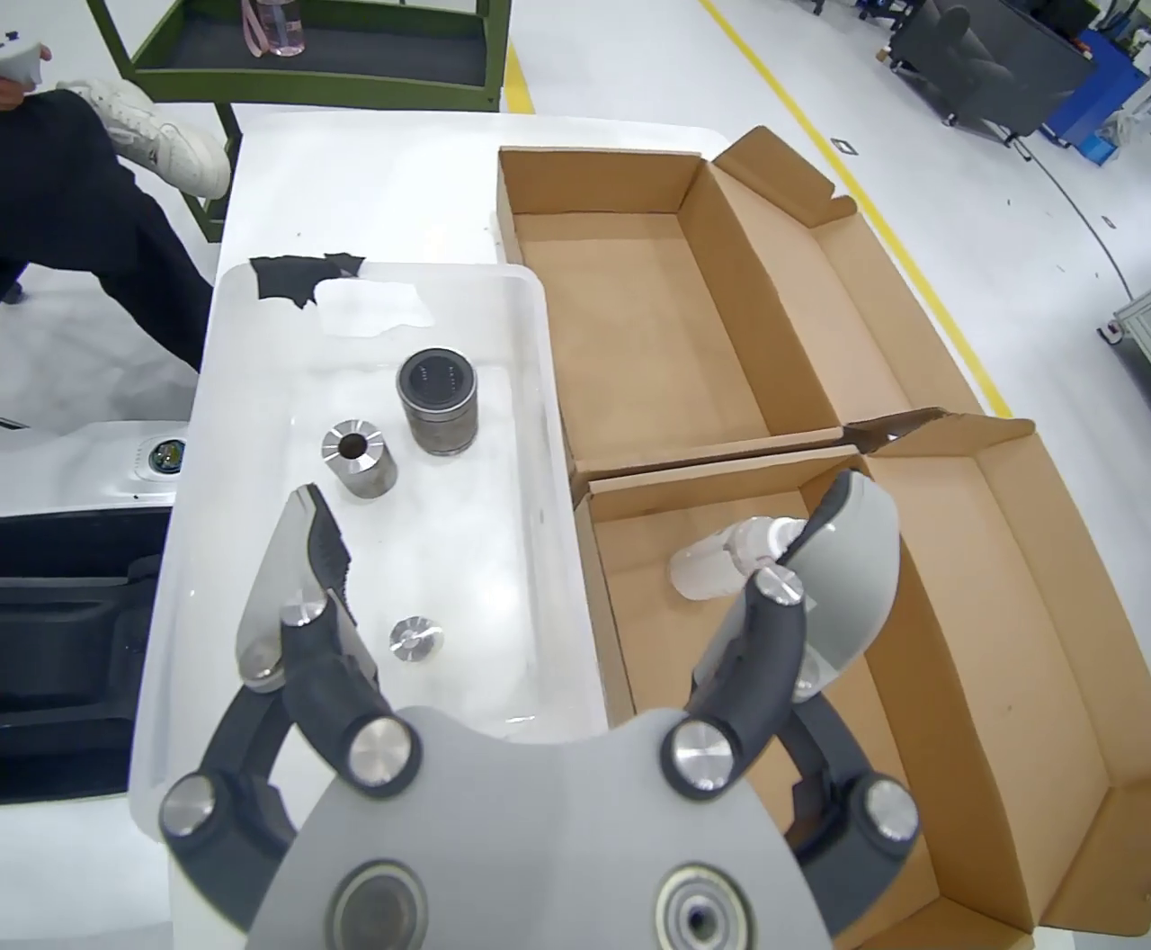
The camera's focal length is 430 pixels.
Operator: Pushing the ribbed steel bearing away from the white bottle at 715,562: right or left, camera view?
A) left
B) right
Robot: A
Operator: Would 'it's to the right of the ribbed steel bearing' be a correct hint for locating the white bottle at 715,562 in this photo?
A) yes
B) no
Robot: A
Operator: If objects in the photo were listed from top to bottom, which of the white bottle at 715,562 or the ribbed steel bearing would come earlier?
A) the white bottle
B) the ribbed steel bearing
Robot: B
